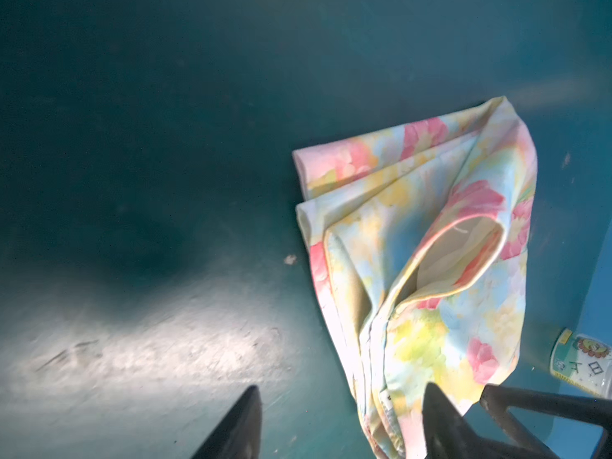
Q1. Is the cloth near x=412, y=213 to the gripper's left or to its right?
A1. Right.

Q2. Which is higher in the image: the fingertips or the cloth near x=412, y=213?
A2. In the image, the cloth near x=412, y=213 appears higher than the fingertips.

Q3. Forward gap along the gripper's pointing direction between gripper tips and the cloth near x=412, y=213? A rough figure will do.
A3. The cloth near x=412, y=213 is 0.10 m ahead.

